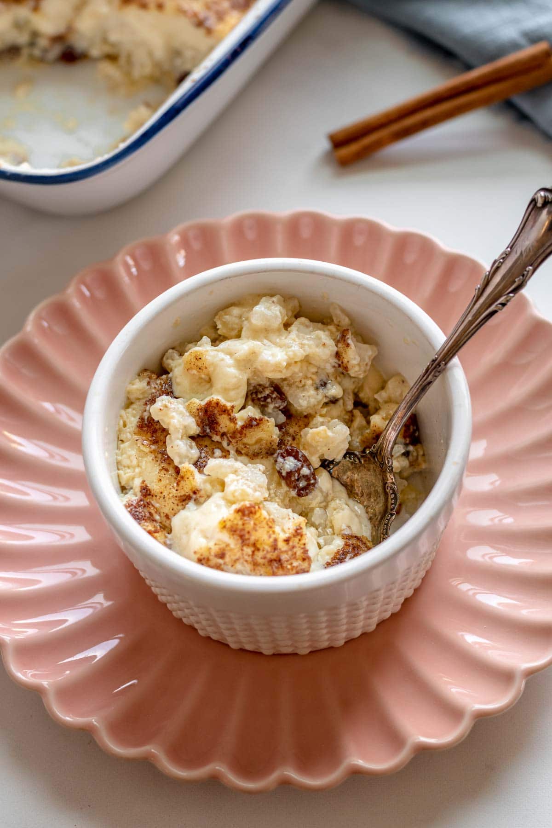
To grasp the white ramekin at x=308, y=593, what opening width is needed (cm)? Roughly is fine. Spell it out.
Ten centimetres.

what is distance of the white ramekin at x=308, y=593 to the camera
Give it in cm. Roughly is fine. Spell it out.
Twenty-eight centimetres.

